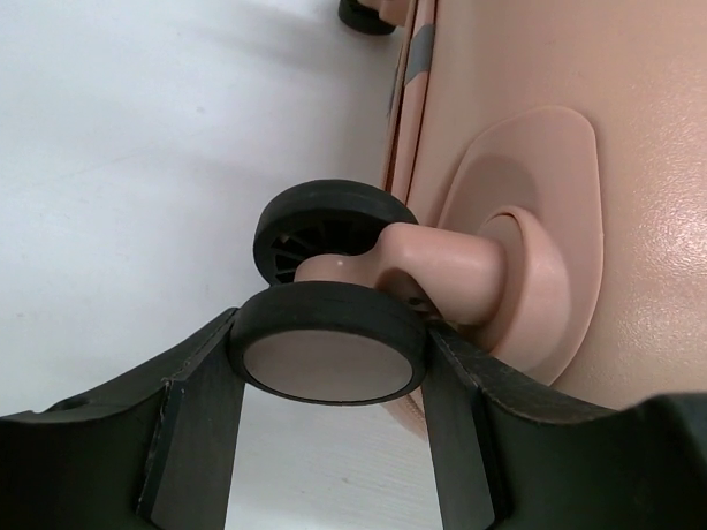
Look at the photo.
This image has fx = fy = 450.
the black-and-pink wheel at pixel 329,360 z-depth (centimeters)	12.3
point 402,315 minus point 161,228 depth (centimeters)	-20.5
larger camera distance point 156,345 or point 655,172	point 156,345
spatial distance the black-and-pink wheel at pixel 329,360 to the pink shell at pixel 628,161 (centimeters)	9.1
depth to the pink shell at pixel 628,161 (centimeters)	10.9
